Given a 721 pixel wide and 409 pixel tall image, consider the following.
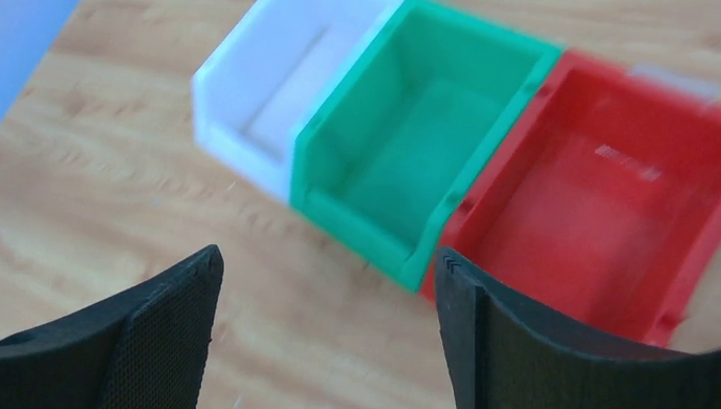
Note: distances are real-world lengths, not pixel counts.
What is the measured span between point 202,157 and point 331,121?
0.573 feet

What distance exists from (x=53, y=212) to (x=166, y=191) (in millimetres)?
138

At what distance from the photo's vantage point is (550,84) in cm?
28.1

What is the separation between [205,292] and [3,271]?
0.46 metres

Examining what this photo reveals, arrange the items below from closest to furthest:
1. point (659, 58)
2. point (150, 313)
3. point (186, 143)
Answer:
point (150, 313), point (659, 58), point (186, 143)

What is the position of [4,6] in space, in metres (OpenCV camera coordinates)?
(-0.444, -0.246, 0.540)

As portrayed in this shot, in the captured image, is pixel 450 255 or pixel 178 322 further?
pixel 450 255

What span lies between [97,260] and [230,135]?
7.38 inches

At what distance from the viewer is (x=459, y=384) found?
0.12 meters

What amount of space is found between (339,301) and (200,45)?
331 millimetres

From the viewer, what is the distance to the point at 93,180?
462 mm

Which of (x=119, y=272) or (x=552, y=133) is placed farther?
(x=119, y=272)

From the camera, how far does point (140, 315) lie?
0.290 ft

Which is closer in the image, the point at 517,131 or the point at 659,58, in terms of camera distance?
the point at 517,131

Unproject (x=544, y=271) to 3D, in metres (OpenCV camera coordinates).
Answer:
(0.127, 0.046, 0.316)

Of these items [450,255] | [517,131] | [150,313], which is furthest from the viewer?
[517,131]

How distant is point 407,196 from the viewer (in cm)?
36.3

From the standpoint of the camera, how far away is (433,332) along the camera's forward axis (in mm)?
323

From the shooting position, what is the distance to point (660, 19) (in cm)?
36.2

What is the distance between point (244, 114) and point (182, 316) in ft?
1.11

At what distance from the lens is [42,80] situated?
0.55 meters

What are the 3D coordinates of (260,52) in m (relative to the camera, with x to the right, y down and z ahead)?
(-0.090, -0.135, 0.398)

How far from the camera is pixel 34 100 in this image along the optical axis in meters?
0.54
